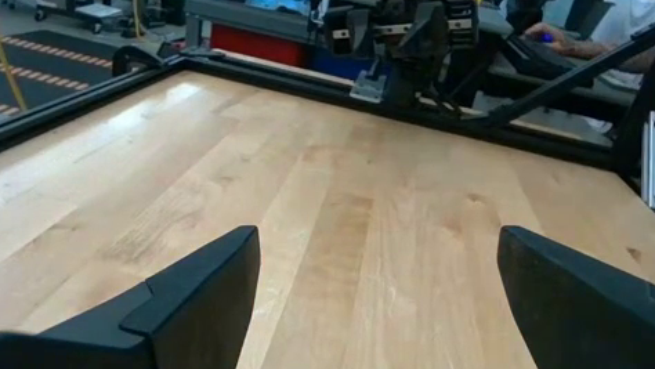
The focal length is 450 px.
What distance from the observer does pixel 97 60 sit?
334.9 centimetres

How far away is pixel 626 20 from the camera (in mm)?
4312

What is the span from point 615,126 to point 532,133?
1.206ft

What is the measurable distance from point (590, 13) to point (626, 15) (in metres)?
0.457

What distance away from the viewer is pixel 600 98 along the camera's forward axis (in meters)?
0.935

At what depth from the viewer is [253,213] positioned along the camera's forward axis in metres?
0.408

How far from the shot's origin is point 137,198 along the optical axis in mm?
395

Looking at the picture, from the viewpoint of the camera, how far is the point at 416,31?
484 mm

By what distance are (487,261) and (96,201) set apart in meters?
0.348

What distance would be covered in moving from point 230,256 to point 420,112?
2.213 feet

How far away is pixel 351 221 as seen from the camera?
427 millimetres

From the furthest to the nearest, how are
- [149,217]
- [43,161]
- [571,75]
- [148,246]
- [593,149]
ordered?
[593,149] > [571,75] > [43,161] > [149,217] > [148,246]

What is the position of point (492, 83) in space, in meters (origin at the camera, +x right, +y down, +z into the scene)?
(0.370, -0.226, 0.989)

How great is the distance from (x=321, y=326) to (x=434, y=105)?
21.46 inches

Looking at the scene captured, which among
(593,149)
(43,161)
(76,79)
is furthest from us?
(76,79)

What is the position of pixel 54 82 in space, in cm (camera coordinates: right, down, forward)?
(-172.8, -64.8, 282.8)

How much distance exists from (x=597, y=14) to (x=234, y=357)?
5.694m

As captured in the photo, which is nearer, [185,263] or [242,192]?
[185,263]

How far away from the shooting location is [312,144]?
22.56 inches

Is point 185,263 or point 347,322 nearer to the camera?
point 185,263

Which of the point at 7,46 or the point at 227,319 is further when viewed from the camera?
the point at 7,46

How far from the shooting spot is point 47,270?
301 mm

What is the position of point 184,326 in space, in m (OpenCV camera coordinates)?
(-0.021, 0.021, 0.067)
